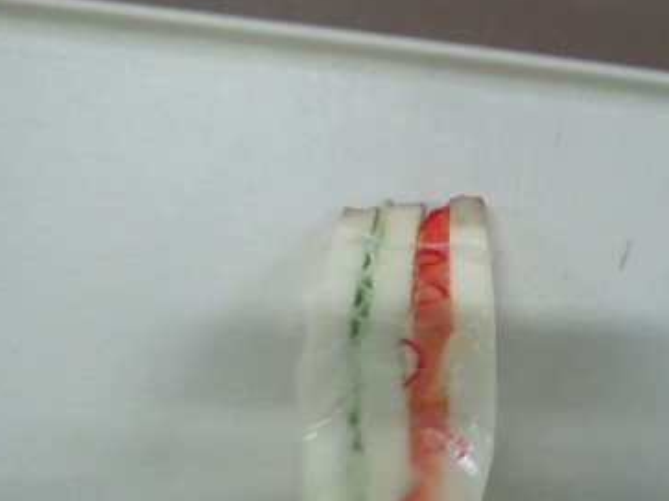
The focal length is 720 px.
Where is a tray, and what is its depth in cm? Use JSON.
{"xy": [50, 267], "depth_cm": 22.5}
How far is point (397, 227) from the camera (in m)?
0.211
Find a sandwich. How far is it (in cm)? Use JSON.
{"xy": [397, 374], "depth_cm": 17.7}
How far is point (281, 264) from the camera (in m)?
0.231
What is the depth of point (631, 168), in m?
0.237
